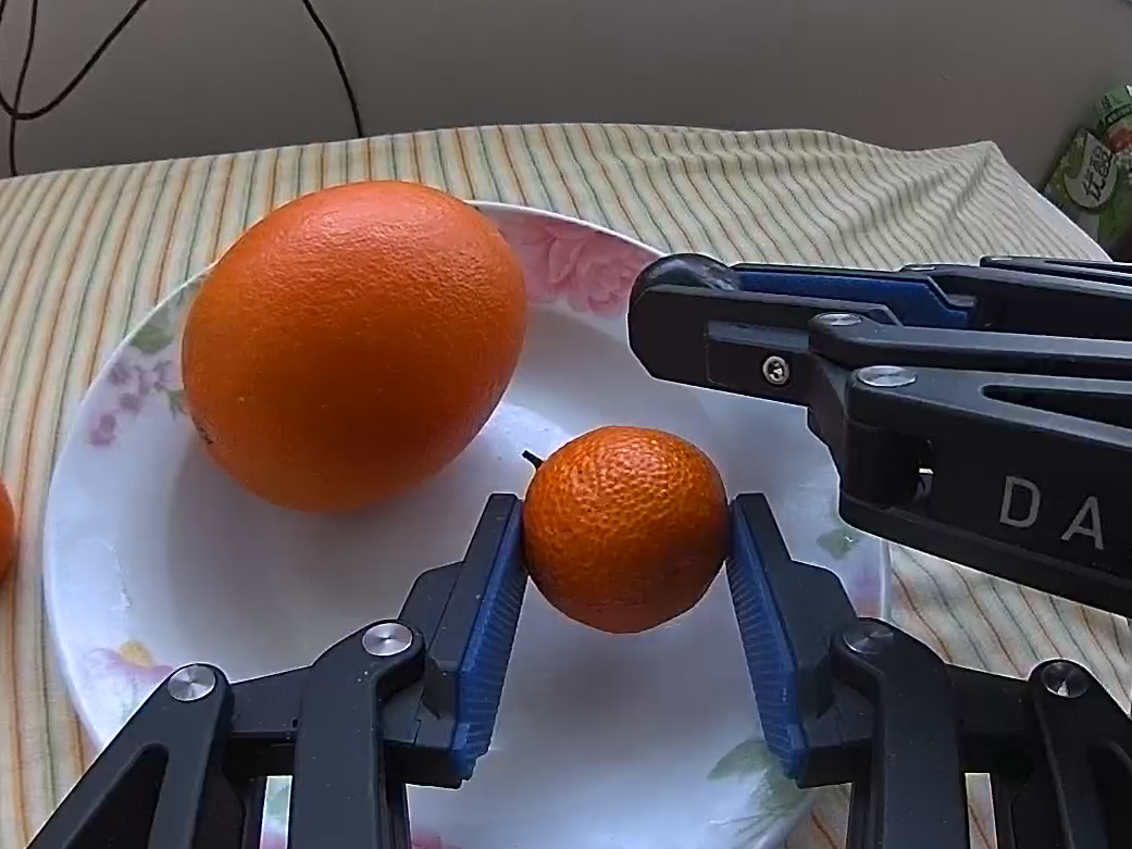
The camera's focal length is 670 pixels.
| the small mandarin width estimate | 35 millimetres |
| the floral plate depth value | 89 millimetres |
